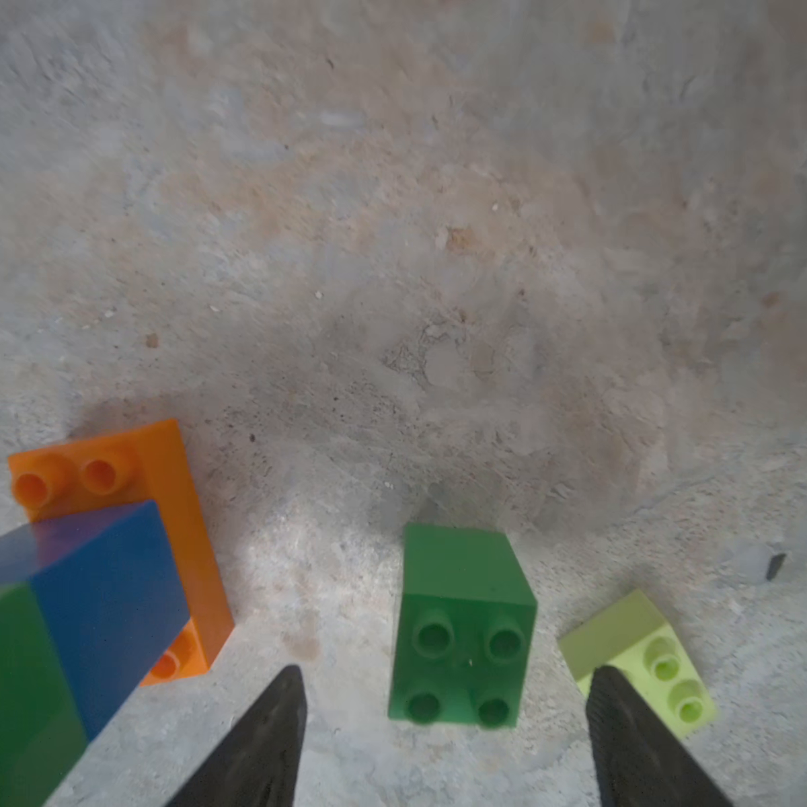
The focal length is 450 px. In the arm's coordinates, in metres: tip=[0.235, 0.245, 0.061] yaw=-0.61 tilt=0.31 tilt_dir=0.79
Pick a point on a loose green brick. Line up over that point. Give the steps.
Loose green brick: pixel (460, 629)
Going straight down, the gripper lands at: (450, 654)
Gap right in the picture ≈ 0.002 m
Gap up in the picture ≈ 0.005 m
Picture right, in the arm's axes = (cos(yaw), sin(yaw)) = (cos(-0.61), sin(-0.61)) = (0.820, -0.573)
Picture up, in the arm's axes = (-sin(yaw), cos(yaw)) = (0.573, 0.820)
Move = gap right × picture right + gap up × picture up = 0.002 × (0.820, -0.573) + 0.005 × (0.573, 0.820) = (0.005, 0.003) m
Target = tip + move = (0.235, 0.245) + (0.005, 0.003) = (0.240, 0.248) m
Distance to move = √(0.005² + 0.003²) = 0.006 m
Lined up to begin with (within 0.02 m)? 0.006 < 0.02, so yes
